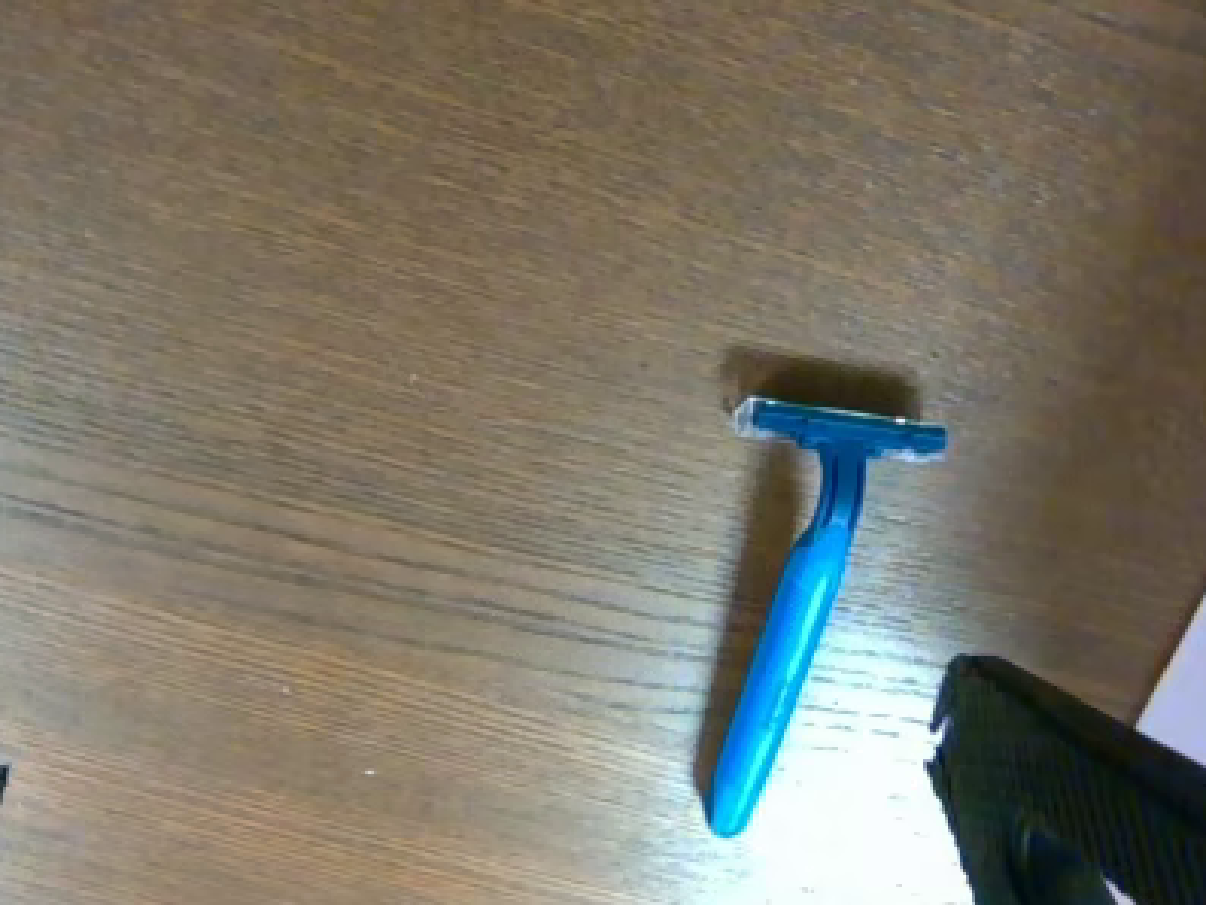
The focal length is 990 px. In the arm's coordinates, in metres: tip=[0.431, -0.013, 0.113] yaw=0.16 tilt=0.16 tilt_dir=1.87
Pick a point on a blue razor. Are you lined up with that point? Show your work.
Blue razor: at (855, 438)
Where the gripper would land: (484, 354)
Error right in the picture ~ 0.078 m
Error up in the picture ~ -0.014 m
Picture right, in the arm's axes = (cos(yaw), sin(yaw)) = (cos(0.16), sin(0.16)) = (0.987, 0.159)
Picture up, in the arm's axes = (-sin(yaw), cos(yaw)) = (-0.159, 0.987)
Move = error right * picture right + error up * picture up = 0.078 * (0.987, 0.159) + (-0.014) * (-0.159, 0.987) = (0.079, -0.001) m
Goal = tip + move = (0.431, -0.013) + (0.079, -0.001) = (0.510, -0.014) m
Distance to move = sqrt(0.079**2 + (-0.001)**2) = 0.079 m
Lined up (within 0.02 m)? 0.079 >= 0.02, so no
